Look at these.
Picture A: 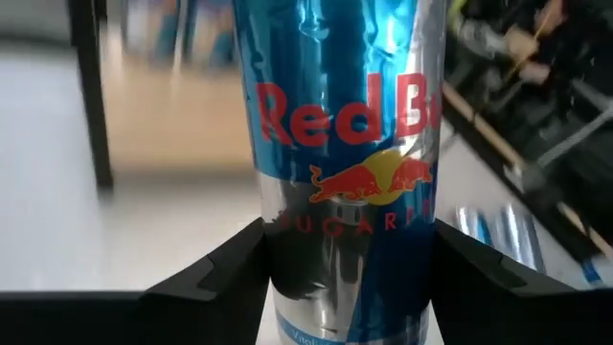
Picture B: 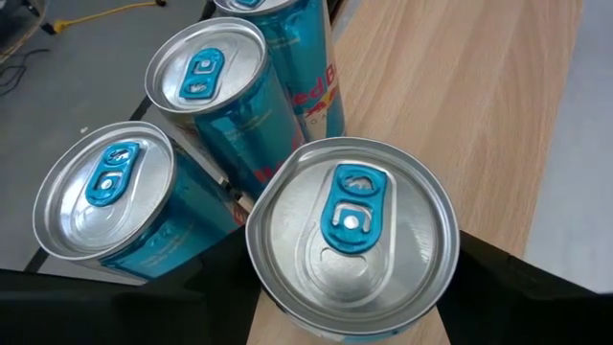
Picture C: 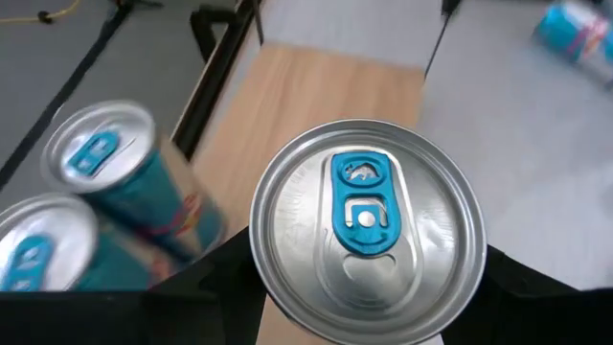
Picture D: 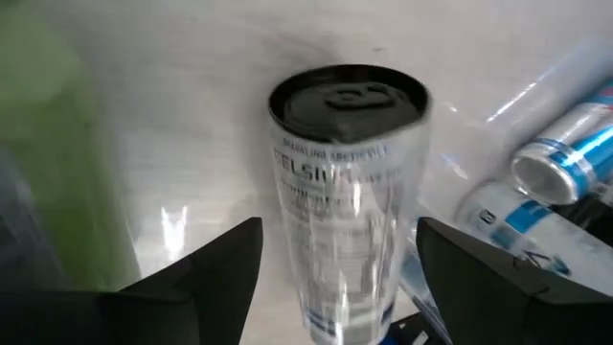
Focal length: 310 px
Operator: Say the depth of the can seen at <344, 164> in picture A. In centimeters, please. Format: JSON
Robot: {"answer_cm": 6.7}
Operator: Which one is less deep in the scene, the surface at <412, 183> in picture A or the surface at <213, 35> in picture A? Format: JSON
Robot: {"answer": "surface at <412, 183> in picture A"}
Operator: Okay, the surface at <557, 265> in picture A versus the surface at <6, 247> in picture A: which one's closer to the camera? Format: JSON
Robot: {"answer": "surface at <6, 247> in picture A"}
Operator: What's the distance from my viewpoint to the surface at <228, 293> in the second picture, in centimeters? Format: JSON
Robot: {"answer_cm": 7.3}
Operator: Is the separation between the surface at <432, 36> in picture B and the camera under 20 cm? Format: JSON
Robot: {"answer": false}
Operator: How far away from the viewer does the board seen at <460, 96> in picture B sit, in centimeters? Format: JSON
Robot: {"answer_cm": 25.4}
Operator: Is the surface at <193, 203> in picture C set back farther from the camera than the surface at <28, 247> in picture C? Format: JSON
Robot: {"answer": true}
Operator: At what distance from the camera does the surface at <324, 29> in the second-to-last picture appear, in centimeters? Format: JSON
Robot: {"answer_cm": 45.6}
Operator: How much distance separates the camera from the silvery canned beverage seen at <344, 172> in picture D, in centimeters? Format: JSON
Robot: {"answer_cm": 9.0}
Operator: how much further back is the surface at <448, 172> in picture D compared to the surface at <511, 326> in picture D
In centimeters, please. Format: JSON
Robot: {"answer_cm": 16.1}
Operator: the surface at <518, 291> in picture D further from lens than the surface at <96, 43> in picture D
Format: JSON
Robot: {"answer": false}
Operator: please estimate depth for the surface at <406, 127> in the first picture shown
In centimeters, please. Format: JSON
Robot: {"answer_cm": 6.6}
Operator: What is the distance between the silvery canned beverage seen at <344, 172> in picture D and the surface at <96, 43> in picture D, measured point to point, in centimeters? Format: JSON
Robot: {"answer_cm": 8.1}
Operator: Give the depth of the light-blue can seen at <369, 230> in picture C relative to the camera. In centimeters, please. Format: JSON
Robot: {"answer_cm": 7.2}
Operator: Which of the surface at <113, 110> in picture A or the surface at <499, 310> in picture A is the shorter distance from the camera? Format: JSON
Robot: {"answer": "surface at <499, 310> in picture A"}
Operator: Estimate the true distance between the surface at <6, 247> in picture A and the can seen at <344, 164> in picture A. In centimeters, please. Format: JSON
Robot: {"answer_cm": 27.6}
